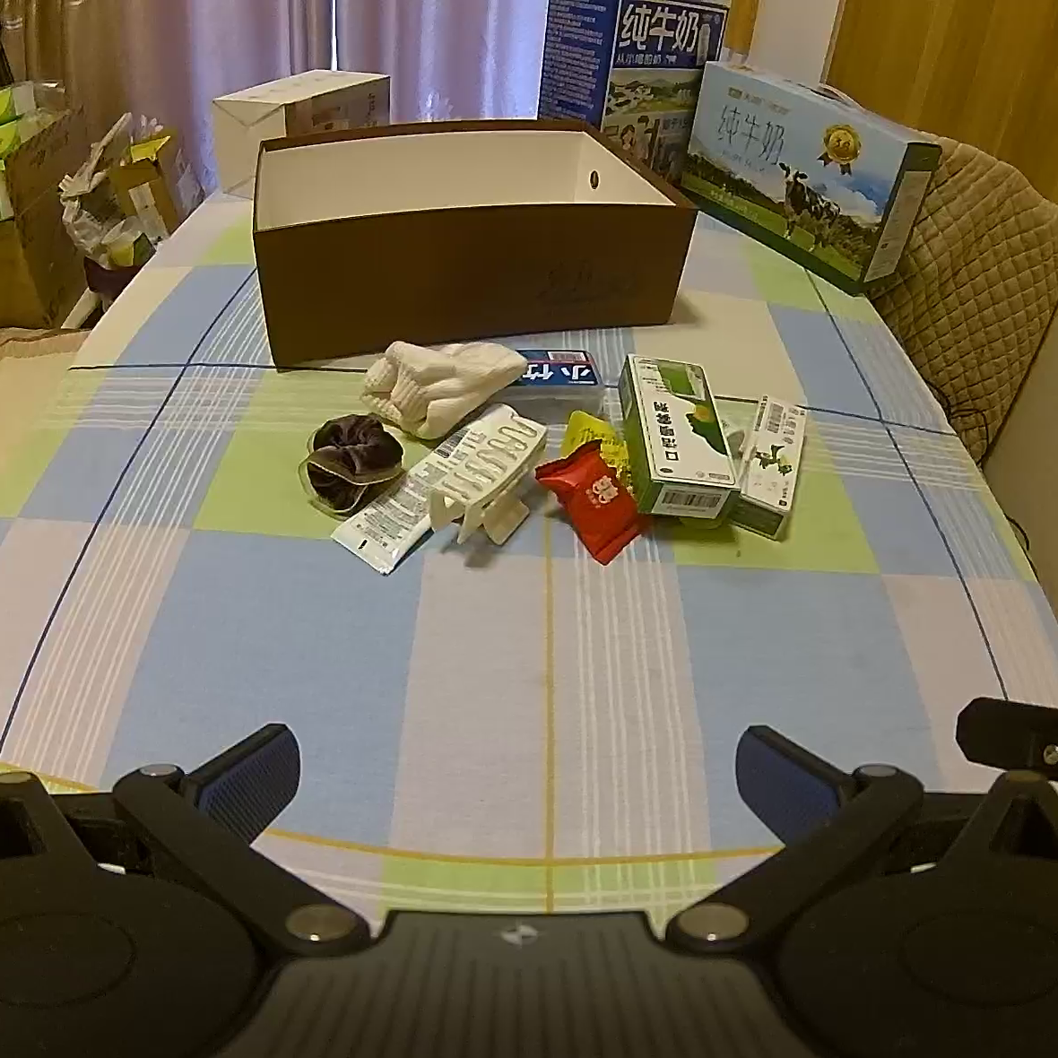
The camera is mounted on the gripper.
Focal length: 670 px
[request] If the blue tube were shoved straight toward the dark ruffled scrunchie, which way would it slide in the camera's view, right or left?
[reply] Left.
[request] If a caption for this image read 'the dark ruffled scrunchie is on the left, the red sachet at [597, 503] is on the right', would the caption contain an error?
[reply] No.
[request] Laying a cloth over one half of the frame, left or right, which half leaves the pale blue carton at [806, 171] covered?
[reply] Right.
